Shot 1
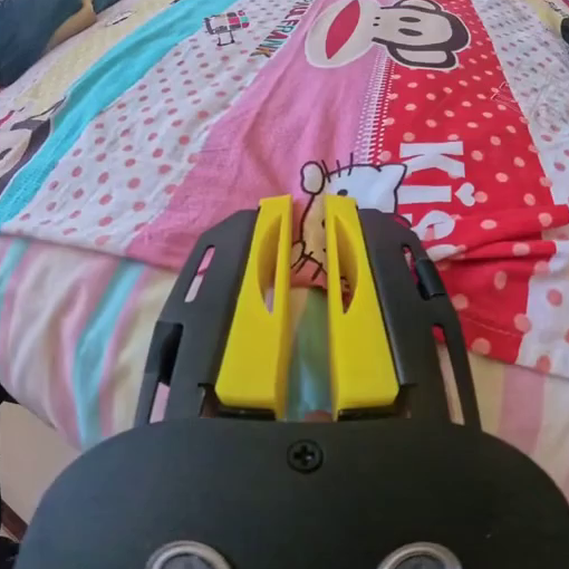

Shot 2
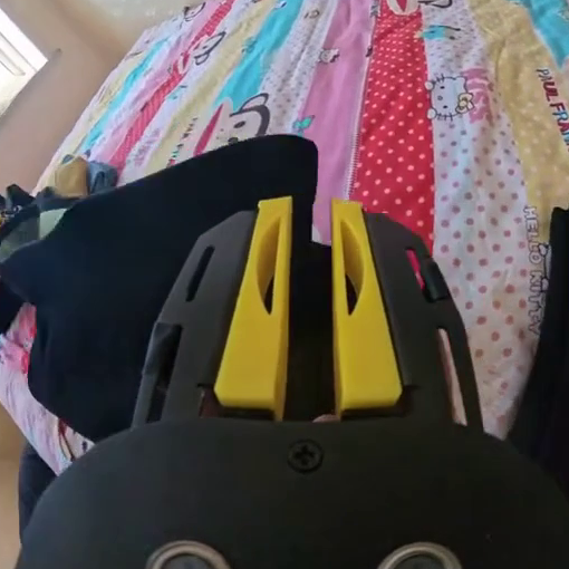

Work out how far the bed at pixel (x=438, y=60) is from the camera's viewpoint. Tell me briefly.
Estimated at 36.2cm.
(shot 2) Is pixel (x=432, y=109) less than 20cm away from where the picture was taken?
no
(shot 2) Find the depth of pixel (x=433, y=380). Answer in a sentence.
The depth is 6.5cm.
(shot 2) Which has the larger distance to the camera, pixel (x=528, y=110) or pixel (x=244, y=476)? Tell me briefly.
Pixel (x=528, y=110), by depth.
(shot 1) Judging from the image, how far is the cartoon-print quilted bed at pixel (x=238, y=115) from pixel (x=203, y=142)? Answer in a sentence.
It comes to 3.5cm.
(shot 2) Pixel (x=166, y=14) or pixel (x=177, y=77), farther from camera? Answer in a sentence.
Pixel (x=166, y=14) sits farther back.
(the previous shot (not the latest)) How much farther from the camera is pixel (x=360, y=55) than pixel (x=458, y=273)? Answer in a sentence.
It's 9.9cm farther away.
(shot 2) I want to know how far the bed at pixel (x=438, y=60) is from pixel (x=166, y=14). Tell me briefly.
Around 147.7cm.
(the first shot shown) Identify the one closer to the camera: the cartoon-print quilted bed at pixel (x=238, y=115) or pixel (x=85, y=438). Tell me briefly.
Looks like pixel (x=85, y=438).
